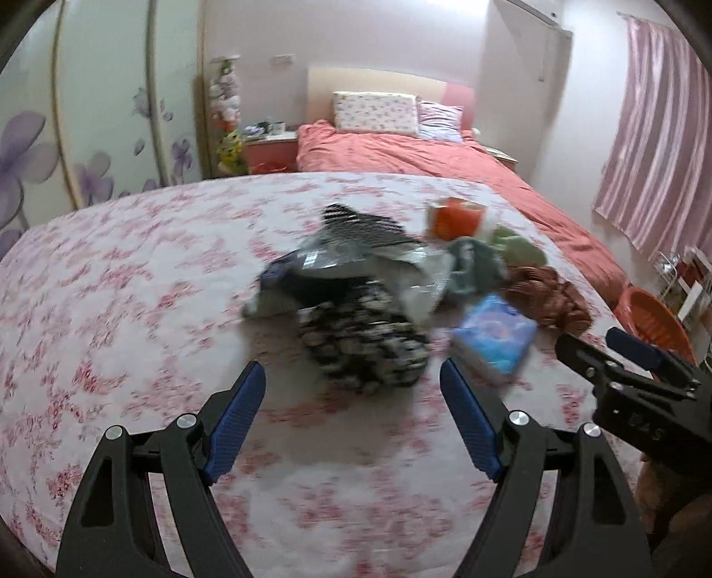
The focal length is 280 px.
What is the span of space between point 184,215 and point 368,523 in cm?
39.8

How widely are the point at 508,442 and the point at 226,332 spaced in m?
0.20

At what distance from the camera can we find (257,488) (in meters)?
0.12

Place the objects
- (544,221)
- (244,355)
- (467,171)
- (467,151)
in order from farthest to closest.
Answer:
(467,151), (467,171), (544,221), (244,355)

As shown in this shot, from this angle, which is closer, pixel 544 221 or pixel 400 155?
pixel 544 221

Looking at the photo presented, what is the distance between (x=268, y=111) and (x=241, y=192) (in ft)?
6.86

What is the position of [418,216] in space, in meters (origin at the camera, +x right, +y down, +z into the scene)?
(0.084, -0.097, 0.359)

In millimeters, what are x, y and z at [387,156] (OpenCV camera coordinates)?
(182, -769, 1490)

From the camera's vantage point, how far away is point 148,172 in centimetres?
115.0

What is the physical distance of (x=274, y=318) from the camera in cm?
21.1

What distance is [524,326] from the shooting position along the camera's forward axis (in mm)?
198

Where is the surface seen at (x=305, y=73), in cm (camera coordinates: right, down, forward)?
(-40.6, -174.9, 173.9)

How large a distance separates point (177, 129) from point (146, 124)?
397 mm

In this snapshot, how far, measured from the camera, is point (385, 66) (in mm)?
1786

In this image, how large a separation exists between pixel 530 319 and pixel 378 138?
1.94 metres

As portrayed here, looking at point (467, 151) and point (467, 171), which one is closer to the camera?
point (467, 171)

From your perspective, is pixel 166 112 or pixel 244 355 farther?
pixel 166 112

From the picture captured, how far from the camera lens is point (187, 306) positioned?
0.686 ft

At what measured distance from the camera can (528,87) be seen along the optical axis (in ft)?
6.31

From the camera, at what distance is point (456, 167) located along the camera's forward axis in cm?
150.0

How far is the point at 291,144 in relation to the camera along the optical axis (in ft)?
5.97

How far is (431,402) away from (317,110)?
2318mm

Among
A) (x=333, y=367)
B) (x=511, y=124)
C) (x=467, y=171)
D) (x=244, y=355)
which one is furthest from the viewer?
(x=511, y=124)
